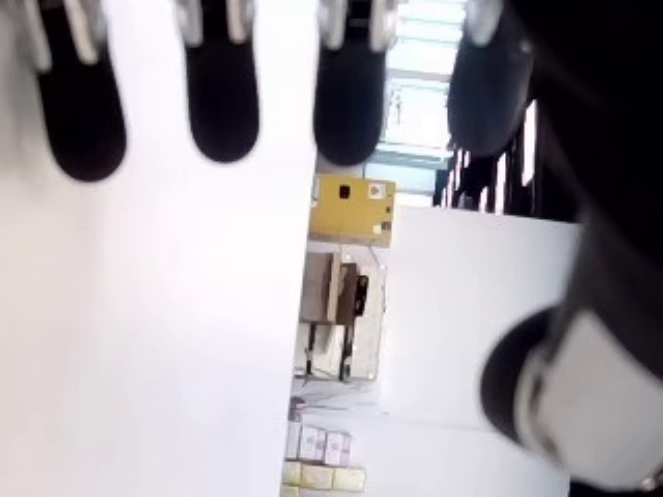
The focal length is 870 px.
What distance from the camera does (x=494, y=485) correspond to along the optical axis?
546.1cm

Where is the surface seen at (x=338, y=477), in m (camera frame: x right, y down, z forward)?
(0.047, 1.477, 5.512)

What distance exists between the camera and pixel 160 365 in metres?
0.251

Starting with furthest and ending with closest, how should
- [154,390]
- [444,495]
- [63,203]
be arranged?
[444,495], [154,390], [63,203]

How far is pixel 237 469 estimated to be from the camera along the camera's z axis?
1.419 ft

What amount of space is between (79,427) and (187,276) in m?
0.103

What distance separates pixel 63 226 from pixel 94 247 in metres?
0.020

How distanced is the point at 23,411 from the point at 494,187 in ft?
20.362

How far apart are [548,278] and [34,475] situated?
5671 mm

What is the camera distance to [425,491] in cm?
547.6

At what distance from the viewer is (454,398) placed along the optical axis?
5.550 m

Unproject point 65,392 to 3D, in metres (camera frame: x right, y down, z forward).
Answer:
(-0.054, 0.028, 0.168)

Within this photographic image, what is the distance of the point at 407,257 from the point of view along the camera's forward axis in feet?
18.661

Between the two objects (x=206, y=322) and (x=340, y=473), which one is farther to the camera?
(x=340, y=473)

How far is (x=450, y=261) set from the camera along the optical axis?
18.610 ft

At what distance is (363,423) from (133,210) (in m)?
5.469

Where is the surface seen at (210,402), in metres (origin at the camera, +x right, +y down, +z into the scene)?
(-0.047, 0.059, 0.333)

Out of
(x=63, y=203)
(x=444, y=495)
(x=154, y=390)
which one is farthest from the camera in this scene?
(x=444, y=495)

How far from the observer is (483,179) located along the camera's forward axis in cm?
622.5

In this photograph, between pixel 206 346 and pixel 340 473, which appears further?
pixel 340 473

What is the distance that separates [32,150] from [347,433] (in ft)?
18.180

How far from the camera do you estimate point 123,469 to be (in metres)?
0.216

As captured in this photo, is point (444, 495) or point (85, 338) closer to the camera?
point (85, 338)
